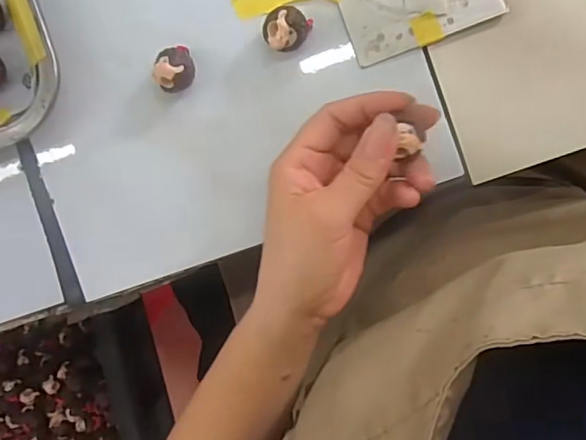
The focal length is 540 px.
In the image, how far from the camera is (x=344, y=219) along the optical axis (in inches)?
10.74

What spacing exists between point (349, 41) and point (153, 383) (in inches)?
17.46

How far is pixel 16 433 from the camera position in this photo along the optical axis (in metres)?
0.632

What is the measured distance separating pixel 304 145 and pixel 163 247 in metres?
0.122

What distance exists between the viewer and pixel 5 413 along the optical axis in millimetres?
625

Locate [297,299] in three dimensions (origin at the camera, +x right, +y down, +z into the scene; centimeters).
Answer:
(0.2, 4.0, 27.8)

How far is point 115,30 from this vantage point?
32.9cm

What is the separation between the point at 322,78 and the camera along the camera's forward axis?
33.2cm

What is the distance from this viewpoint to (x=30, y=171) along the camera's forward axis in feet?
1.109

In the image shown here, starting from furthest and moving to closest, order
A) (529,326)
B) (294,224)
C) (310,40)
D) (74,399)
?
(74,399)
(310,40)
(294,224)
(529,326)

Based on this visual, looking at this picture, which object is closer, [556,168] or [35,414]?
[556,168]

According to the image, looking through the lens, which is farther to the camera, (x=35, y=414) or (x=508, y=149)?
(x=35, y=414)

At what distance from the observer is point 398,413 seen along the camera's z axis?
250mm

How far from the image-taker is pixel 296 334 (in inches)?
11.60

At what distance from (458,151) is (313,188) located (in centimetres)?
10.4

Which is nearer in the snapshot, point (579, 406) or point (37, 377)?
point (579, 406)

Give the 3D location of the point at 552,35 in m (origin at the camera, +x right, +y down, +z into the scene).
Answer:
(0.156, -0.111, 0.335)

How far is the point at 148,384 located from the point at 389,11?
45.8cm

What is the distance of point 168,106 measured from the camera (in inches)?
13.23

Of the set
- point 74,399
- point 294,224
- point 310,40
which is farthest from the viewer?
point 74,399

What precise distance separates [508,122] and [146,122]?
8.84 inches

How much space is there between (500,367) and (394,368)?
4.9cm

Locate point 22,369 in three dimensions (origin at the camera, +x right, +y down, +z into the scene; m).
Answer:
(-0.320, 0.176, 0.627)
